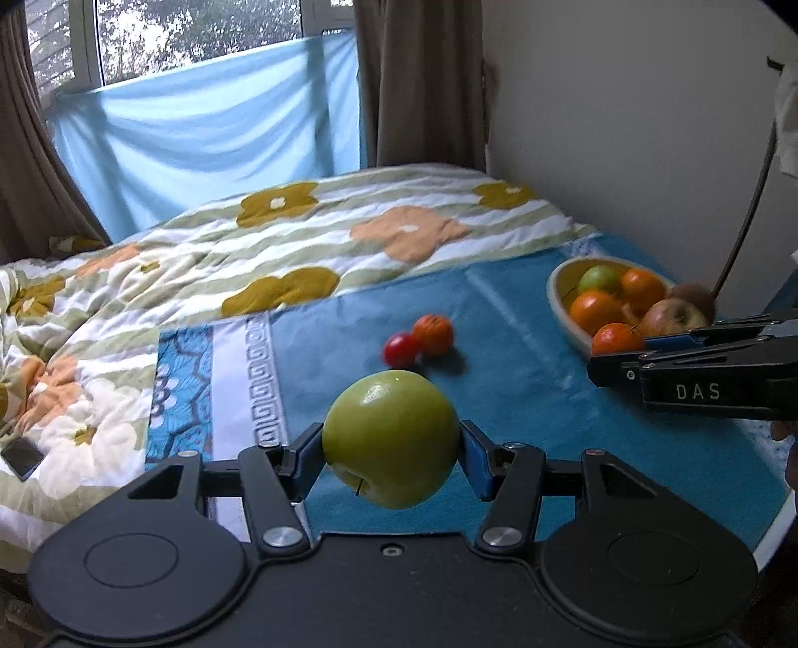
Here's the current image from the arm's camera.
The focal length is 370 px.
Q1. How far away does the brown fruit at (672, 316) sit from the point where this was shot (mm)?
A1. 267 millimeters

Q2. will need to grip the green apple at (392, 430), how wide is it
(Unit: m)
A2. 0.050 meters

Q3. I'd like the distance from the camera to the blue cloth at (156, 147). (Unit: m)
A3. 1.122 meters

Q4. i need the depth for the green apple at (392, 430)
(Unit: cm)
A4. 12.2 centimeters

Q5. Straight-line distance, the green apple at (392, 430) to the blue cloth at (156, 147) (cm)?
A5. 161.6 centimeters

